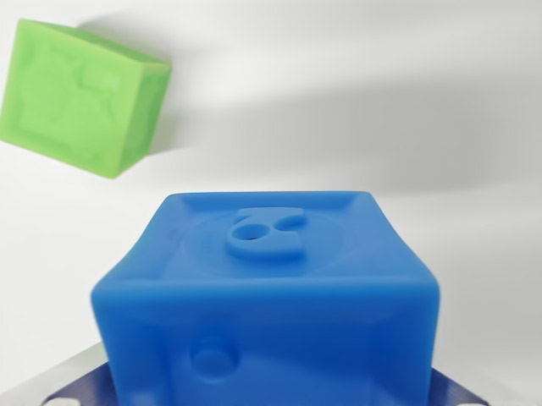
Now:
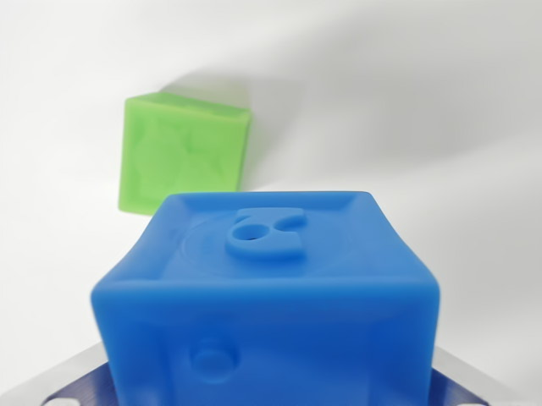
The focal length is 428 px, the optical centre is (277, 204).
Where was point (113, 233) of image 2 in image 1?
[9, 172]
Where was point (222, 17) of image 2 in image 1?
out of view
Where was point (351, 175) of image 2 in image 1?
[267, 153]
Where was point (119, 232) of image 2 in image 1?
[15, 172]
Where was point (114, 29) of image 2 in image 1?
out of view
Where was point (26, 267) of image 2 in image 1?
out of view
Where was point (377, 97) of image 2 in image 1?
[303, 76]
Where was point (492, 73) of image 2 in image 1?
[421, 71]
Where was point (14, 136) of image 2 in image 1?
out of view
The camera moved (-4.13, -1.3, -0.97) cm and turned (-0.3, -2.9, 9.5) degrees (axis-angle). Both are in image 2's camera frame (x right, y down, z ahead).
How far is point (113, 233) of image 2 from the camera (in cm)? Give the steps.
Same point in image 1: (9, 172)
Lens distortion: small
Corrected for the turn = (9, 172) rotated by (0.3, 2.9, -9.5) degrees = (36, 212)
Shift in x = 36 − 113 = -77 px
Pixels from centre = 36 − 277 = -241 px
Depth = (focal length × move right − pixels from centre × move ahead) ÷ shift = (428 × (-4.13) − (-241) × (-0.97)) ÷ (-77) = (-1767.64 − 233.77) ÷ (-77) = -2001.41 ÷ (-77) = 26.0 cm
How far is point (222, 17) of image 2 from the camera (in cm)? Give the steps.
Same point in image 1: out of view, so can't triangulate
Depth ≈ 22.9 cm
